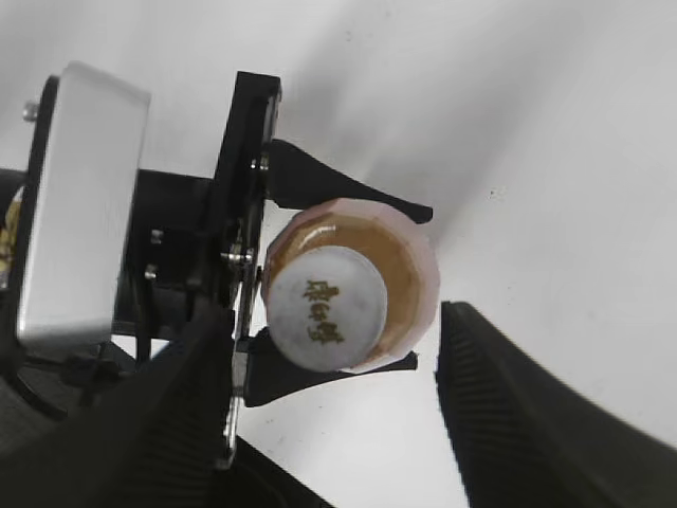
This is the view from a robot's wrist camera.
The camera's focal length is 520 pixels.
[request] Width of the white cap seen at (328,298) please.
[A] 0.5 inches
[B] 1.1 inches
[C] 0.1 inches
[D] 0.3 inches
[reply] [B]
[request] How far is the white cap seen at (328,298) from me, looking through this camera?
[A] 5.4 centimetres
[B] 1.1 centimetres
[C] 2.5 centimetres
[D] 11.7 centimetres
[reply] [D]
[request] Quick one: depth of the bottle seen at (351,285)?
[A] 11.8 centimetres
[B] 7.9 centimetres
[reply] [A]
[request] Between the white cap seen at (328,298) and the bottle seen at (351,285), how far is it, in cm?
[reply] 0.6 centimetres
